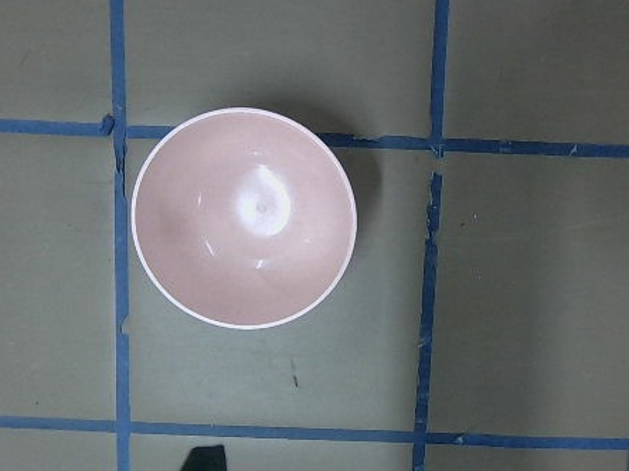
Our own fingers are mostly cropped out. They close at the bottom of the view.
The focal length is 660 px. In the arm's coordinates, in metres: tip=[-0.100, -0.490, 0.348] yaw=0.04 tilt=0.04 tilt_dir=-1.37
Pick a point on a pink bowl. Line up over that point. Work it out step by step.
Pink bowl: at (244, 205)
Spot straight below the gripper: (385, 233)
Offset right in the picture ~ -0.107 m
Offset up in the picture ~ 0.024 m
Picture right, in the arm's axes = (cos(yaw), sin(yaw)) = (cos(0.04), sin(0.04)) = (0.999, 0.040)
Picture up, in the arm's axes = (-sin(yaw), cos(yaw)) = (-0.040, 0.999)
Move = offset right * picture right + offset up * picture up = -0.107 * (0.999, 0.040) + 0.024 * (-0.040, 0.999) = (-0.108, 0.020) m
Goal = tip + move = (-0.100, -0.490) + (-0.108, 0.020) = (-0.208, -0.470) m
Length of the move = sqrt((-0.108)**2 + 0.020**2) = 0.110 m
Lined up to begin with (within 0.02 m)? 0.110 >= 0.02, so no
